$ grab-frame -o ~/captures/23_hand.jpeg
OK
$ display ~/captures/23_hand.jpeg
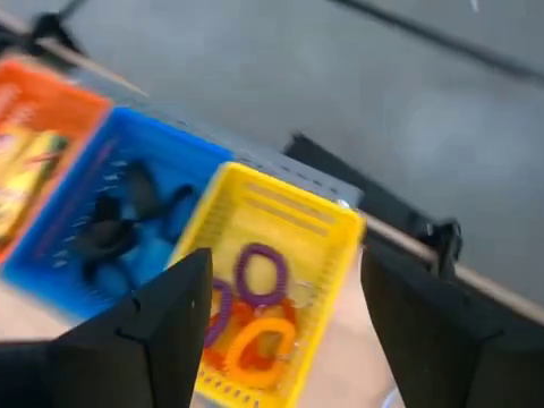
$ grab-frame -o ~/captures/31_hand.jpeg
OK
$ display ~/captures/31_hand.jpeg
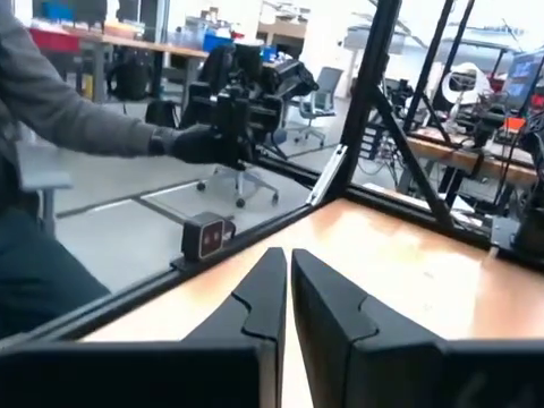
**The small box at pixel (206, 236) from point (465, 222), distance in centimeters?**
~54.1 centimeters

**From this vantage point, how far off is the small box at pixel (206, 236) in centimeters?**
~42.6 centimeters

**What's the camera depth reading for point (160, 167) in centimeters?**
~332.0 centimeters

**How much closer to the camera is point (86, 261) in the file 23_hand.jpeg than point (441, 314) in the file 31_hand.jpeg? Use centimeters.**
14.8 centimeters

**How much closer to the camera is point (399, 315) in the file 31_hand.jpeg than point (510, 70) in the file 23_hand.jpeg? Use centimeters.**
142.0 centimeters

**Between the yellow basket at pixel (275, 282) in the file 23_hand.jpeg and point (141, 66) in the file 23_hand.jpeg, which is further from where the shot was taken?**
point (141, 66) in the file 23_hand.jpeg

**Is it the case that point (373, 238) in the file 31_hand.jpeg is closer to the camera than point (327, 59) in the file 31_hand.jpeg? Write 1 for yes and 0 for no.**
1

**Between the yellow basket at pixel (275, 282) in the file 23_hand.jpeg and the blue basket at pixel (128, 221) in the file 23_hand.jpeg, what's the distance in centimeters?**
~13.7 centimeters

